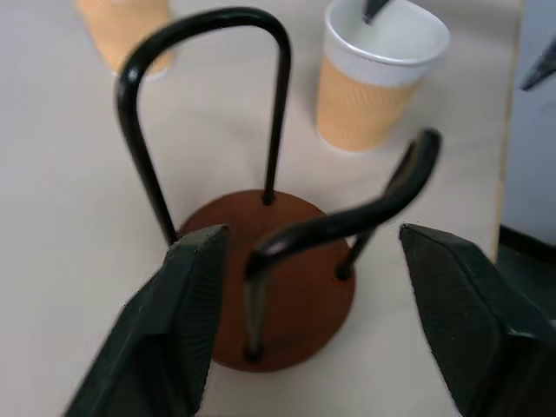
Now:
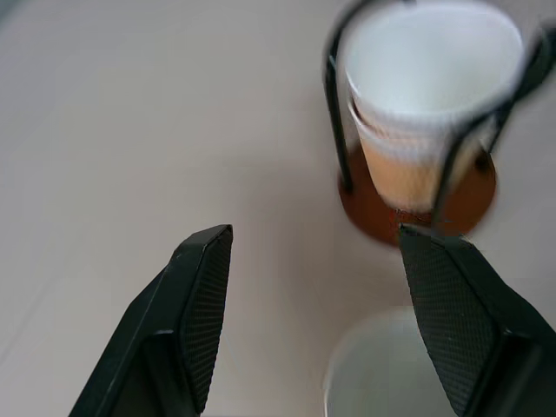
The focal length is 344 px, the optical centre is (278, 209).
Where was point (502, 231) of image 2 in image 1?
[341, 363]
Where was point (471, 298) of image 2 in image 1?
on the gripper
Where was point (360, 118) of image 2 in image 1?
moved
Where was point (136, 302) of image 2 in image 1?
on the gripper
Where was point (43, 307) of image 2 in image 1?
out of view
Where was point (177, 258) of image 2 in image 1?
on the gripper
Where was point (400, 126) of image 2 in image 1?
moved
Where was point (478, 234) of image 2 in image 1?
[314, 361]
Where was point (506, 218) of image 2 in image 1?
[348, 346]
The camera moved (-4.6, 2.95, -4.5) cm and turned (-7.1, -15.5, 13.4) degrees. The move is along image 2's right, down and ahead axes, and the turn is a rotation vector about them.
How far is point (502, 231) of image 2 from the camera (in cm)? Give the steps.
In image 1: (341, 363)
Lens distortion: small
With the camera's turn undone = (341, 363) rotated by (7.1, 15.5, -13.4) degrees = (471, 297)
Disparity in y = 297 - 231 = 66 px
Pixels from centre = 297 - 209 = 88 px
Depth = (focal length × move down - pixels from centre × move ahead) / disparity = (344 × 2.95 - 88 × (-4.5)) / 66 = (1014.8 - (-396)) / 66 = 1410.8 / 66 = 21.4 cm
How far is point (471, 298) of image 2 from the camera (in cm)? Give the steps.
In image 1: it moves with the camera, so can't triangulate
Depth ≈ 6.5 cm
